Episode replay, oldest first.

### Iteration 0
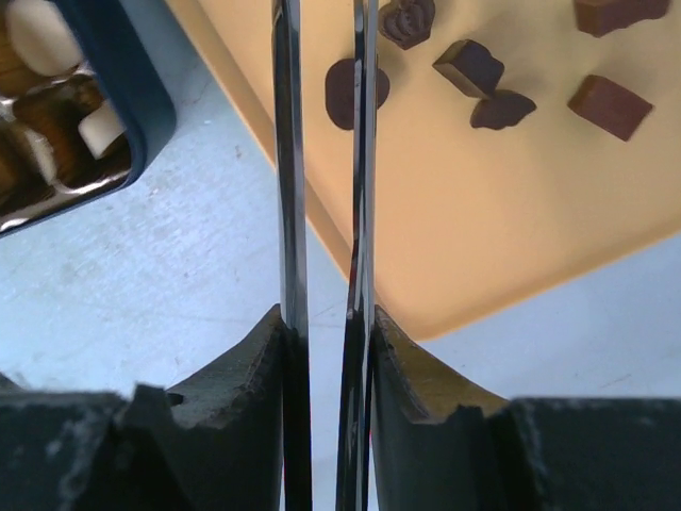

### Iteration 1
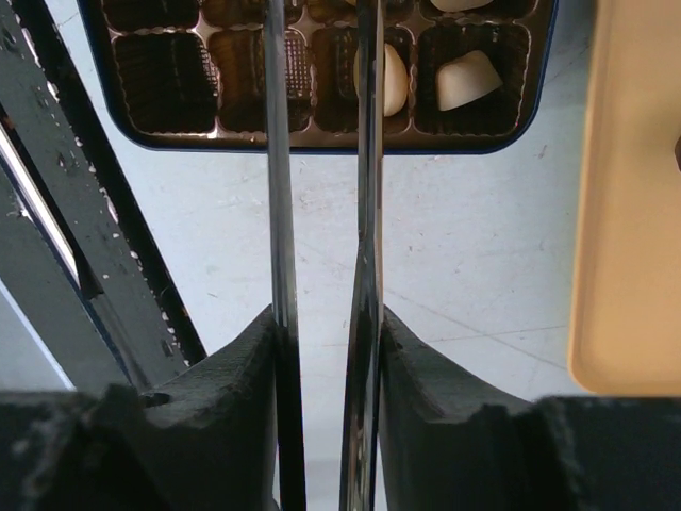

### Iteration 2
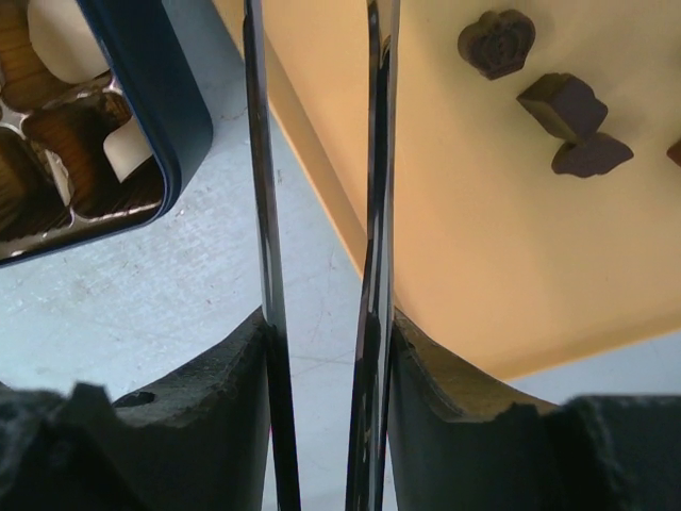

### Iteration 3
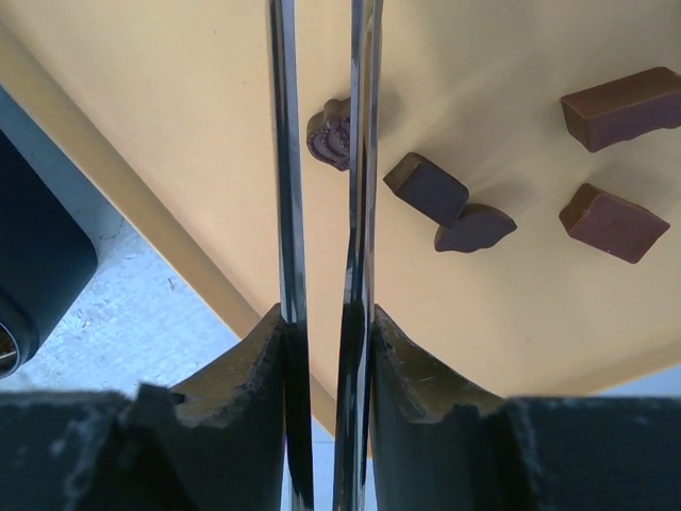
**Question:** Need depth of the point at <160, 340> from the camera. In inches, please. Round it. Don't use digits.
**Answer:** nine inches

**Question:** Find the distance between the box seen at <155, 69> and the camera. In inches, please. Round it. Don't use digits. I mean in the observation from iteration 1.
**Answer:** nine inches

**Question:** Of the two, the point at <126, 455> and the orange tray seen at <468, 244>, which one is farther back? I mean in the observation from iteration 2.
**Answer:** the orange tray seen at <468, 244>

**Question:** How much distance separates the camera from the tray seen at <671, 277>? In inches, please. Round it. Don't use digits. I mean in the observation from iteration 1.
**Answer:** ten inches

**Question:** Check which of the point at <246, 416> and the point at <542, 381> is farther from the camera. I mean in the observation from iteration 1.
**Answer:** the point at <542, 381>

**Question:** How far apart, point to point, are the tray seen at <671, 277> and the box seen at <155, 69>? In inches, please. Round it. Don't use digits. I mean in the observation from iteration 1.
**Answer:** twelve inches

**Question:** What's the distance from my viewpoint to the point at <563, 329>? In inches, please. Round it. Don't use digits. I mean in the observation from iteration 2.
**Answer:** eleven inches

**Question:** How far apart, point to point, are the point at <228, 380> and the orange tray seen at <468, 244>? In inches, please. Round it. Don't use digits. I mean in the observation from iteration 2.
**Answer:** seven inches

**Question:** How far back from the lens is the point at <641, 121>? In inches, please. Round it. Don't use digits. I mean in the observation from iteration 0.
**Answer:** nine inches

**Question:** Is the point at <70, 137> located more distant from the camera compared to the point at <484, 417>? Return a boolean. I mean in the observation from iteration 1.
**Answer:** true

